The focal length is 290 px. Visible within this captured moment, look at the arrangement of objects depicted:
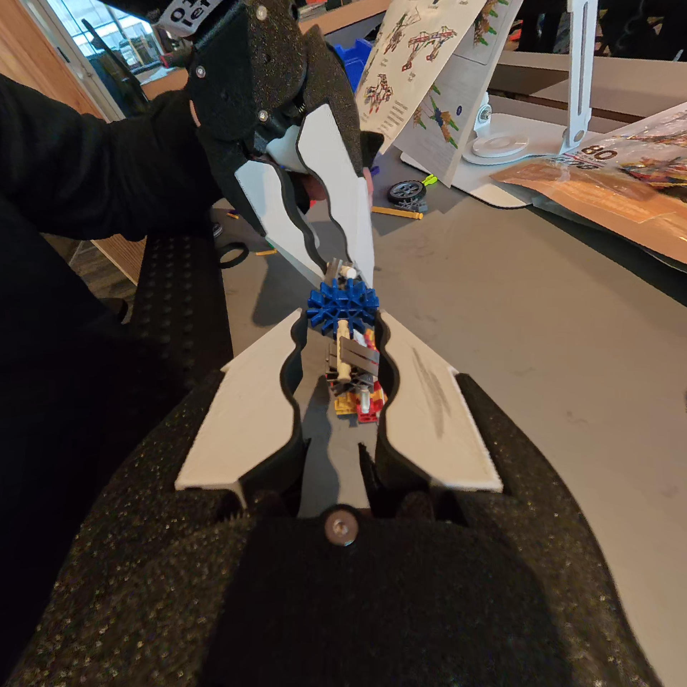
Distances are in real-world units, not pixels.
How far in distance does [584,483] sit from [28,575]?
1.100 ft

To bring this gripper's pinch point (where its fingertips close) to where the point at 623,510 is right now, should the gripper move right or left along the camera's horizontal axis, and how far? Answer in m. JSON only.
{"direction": "right", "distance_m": 0.130}

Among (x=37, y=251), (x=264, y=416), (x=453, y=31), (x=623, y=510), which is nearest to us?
(x=264, y=416)

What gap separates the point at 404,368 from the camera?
0.315 ft

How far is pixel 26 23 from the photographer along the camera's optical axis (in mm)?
548

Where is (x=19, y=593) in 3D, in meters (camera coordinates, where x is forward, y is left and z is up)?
(0.184, 0.207, -0.160)

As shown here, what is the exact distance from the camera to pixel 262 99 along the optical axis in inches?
6.17

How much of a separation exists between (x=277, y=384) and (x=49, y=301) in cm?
27.0

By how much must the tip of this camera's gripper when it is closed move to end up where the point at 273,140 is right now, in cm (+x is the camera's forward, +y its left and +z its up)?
(2.6, 4.4, 11.1)

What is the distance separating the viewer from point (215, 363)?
0.23 m

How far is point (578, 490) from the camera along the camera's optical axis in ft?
0.47

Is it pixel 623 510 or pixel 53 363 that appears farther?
pixel 53 363

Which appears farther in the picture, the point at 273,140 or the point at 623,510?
the point at 273,140

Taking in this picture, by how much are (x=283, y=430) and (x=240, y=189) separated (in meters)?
0.16

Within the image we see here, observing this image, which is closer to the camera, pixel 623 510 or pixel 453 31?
pixel 623 510

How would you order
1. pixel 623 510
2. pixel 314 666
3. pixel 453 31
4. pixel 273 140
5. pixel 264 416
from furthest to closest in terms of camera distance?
pixel 453 31 > pixel 273 140 > pixel 623 510 > pixel 264 416 > pixel 314 666

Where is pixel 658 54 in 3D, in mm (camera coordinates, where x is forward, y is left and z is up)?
(1375, -1502, 1380)

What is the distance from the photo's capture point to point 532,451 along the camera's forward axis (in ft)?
0.23

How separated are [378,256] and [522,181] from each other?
0.16m

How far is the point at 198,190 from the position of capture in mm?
336

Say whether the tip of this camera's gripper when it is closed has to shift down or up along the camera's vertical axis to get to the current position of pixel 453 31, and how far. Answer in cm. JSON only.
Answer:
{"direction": "up", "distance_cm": 20.5}

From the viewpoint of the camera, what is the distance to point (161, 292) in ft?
1.01

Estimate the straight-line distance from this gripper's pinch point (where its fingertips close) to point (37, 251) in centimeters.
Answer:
28.4

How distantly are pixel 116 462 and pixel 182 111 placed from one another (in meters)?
0.31

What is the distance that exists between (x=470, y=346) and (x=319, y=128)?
0.17 m

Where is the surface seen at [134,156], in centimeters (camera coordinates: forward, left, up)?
(31.5, 22.9, 20.4)

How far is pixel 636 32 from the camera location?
1.38 metres
